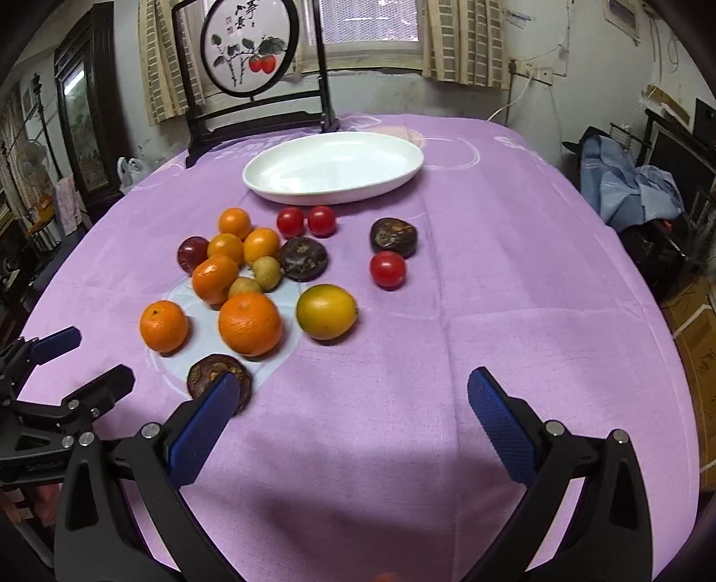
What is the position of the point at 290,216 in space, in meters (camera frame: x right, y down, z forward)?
(-0.065, -0.077, 0.264)

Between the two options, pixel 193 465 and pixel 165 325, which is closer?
pixel 193 465

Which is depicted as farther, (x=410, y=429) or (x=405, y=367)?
(x=405, y=367)

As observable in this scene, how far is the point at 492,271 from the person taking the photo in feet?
0.722

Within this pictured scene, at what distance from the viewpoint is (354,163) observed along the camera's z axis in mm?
395

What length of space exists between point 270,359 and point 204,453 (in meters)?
0.114

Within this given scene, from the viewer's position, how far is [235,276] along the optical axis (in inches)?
8.51

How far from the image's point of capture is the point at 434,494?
0.377ft

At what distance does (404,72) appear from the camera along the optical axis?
2.746ft

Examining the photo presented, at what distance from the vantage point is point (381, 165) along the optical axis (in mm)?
381

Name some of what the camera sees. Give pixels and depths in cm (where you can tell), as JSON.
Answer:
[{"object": "dark wrinkled fruit", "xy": [210, 374]}, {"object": "yellow-green citrus", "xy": [326, 310], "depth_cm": 17.4}, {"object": "purple plum", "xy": [192, 252], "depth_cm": 23.3}]

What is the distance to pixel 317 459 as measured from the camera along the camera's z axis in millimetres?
135

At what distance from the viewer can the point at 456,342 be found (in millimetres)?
179

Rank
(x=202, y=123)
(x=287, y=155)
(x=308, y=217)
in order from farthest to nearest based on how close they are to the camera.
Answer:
(x=202, y=123) → (x=287, y=155) → (x=308, y=217)

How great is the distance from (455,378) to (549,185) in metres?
0.372

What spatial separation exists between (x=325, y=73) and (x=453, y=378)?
22.69 inches

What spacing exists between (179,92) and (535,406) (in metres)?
1.507

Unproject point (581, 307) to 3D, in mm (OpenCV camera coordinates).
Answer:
(198, 12, 181)
